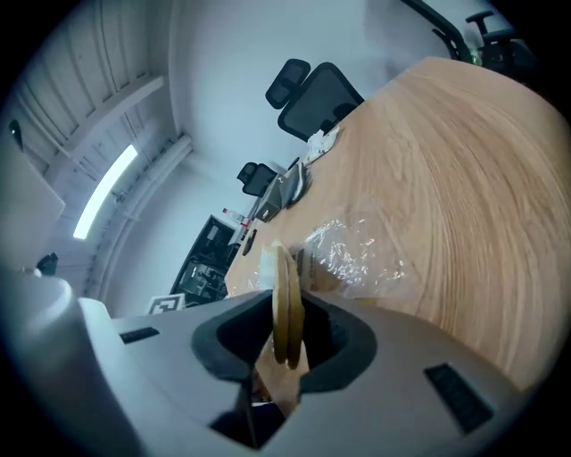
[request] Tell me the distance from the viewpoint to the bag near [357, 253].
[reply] The range from the camera to the bag near [357, 253] is 14.7 centimetres.
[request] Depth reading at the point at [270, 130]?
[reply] Looking through the camera, the point at [270, 130] is about 141.8 centimetres away.
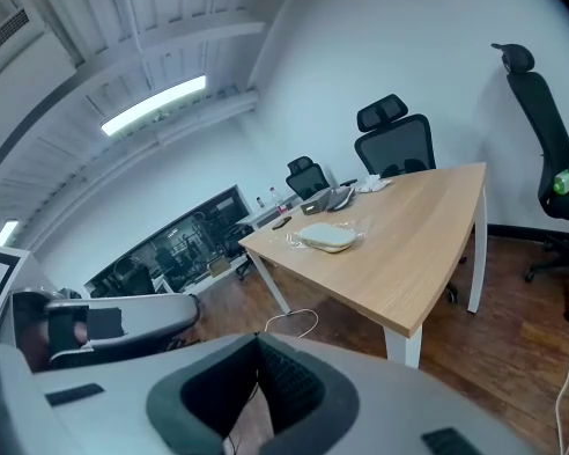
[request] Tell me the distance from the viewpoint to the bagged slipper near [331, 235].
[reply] The range from the camera to the bagged slipper near [331, 235] is 51.3 centimetres.
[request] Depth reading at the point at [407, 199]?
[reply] Looking through the camera, the point at [407, 199] is about 55.4 centimetres away.
